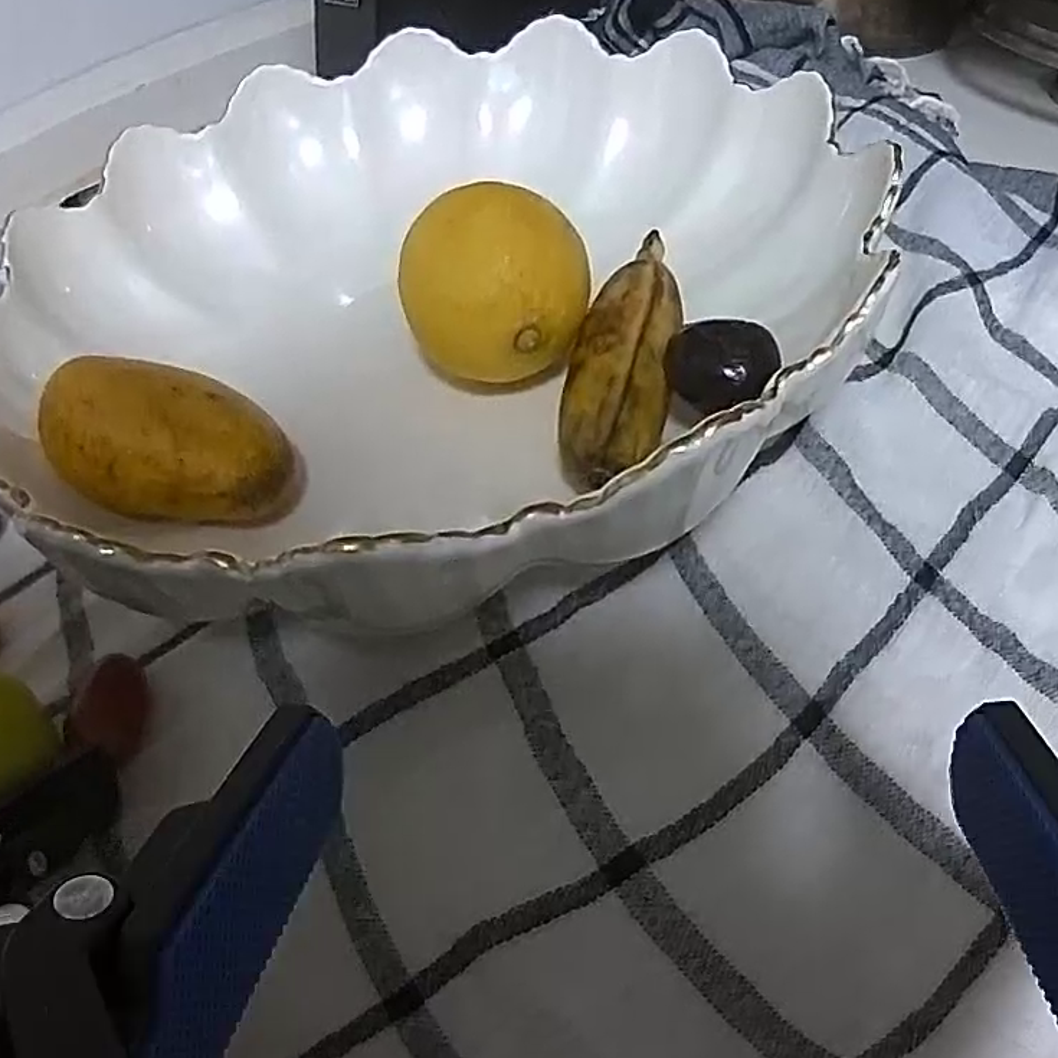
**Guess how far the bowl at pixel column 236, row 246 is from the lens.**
31.0 cm

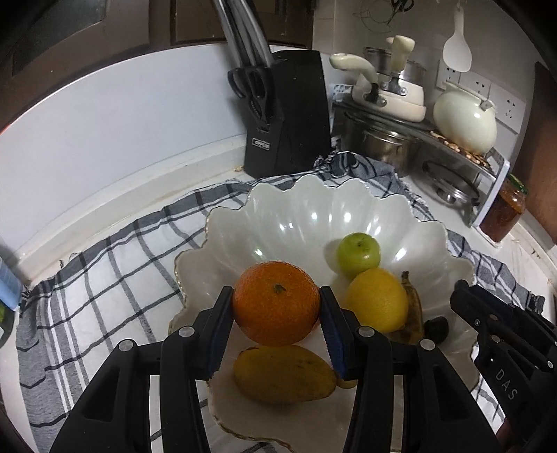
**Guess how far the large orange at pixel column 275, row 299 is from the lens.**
9.4 cm

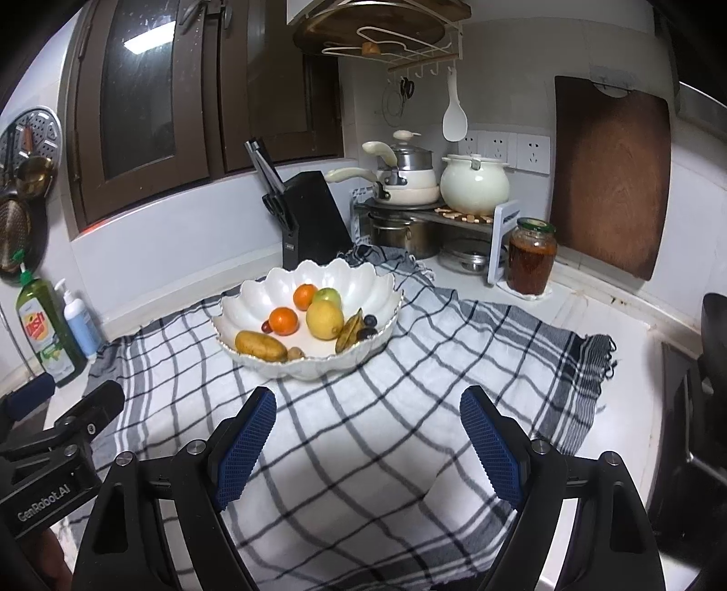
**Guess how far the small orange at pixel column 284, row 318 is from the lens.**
40.7 cm

